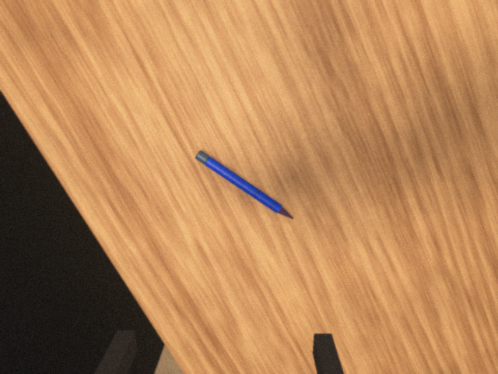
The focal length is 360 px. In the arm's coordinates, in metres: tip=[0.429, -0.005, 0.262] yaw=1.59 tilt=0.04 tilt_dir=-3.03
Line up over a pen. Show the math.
Pen: at (241, 183)
Going straight down, the gripper lands at: (241, 202)
Error right in the image: about 0.000 m
Error up in the image: about 0.022 m
Image right, in the arm's axes = (cos(yaw), sin(yaw)) = (cos(1.59), sin(1.59)) = (-0.019, 1.000)
Image up, in the arm's axes = (-sin(yaw), cos(yaw)) = (-1.000, -0.019)
Move = error right * image right + error up * image up = 0.000 * (-0.019, 1.000) + 0.022 * (-1.000, -0.019) = (-0.022, 0.000) m
New position = tip + move = (0.429, -0.005) + (-0.022, 0.000) = (0.407, -0.005) m
Distance to move = sqrt((-0.022)^2 + 0.000^2) = 0.022 m
Already lined up (within 0.02 m)? 0.022 >= 0.02, so no
